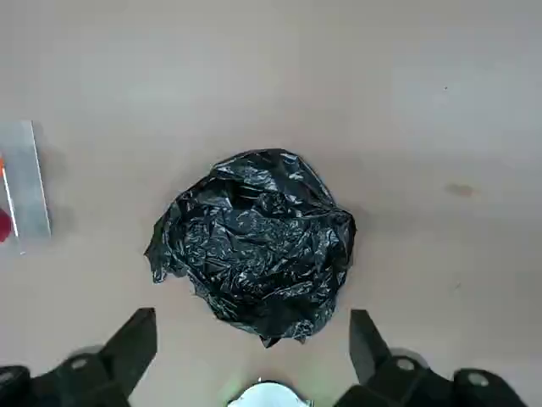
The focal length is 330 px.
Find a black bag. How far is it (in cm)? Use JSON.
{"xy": [258, 235], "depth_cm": 63.5}
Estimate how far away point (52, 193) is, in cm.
63.0
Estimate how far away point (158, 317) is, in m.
0.696
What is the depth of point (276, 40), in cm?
56.1
